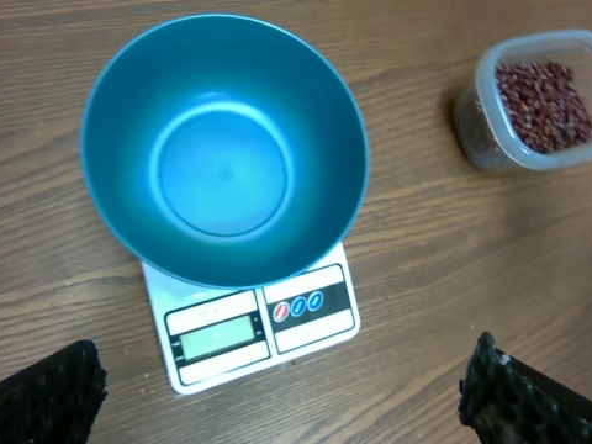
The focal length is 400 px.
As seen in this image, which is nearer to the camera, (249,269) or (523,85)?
(249,269)

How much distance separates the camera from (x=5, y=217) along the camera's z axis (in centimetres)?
28.2

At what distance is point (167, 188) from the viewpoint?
0.28 m

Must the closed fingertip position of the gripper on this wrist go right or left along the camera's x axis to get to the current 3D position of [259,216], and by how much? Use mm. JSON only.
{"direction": "left", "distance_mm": 25}

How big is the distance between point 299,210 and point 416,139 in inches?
6.57

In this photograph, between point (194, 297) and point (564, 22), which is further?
point (564, 22)

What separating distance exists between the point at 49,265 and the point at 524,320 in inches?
16.47

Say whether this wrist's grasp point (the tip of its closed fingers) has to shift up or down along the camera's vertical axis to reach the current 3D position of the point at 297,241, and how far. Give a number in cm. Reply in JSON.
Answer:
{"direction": "up", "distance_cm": 2.1}

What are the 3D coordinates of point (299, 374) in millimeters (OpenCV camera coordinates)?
(2, 122, 320)

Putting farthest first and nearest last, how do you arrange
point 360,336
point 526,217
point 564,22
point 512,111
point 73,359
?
1. point 564,22
2. point 526,217
3. point 512,111
4. point 360,336
5. point 73,359

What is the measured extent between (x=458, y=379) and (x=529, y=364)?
3.24 inches

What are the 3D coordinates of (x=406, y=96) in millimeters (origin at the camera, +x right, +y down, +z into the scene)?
(109, -123, 396)

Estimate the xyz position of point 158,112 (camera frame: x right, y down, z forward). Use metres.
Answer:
(-0.093, -0.074, 0.270)

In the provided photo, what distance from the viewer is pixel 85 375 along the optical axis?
0.09 m

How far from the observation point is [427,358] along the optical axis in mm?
354

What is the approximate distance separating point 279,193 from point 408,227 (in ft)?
0.46

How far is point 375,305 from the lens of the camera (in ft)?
1.14

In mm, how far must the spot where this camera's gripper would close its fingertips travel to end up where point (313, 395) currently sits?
249

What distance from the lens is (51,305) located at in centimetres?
28.0

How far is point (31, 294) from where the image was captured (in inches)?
10.94

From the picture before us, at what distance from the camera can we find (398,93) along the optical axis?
0.39 meters

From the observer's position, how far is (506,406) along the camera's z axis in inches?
3.24

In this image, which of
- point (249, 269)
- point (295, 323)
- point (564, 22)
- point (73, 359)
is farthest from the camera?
point (564, 22)

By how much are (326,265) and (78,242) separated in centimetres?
18.8

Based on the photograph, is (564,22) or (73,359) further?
(564,22)

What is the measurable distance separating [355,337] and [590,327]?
262mm

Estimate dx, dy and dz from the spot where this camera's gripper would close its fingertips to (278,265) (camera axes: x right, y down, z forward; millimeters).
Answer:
(-9, -7, 155)
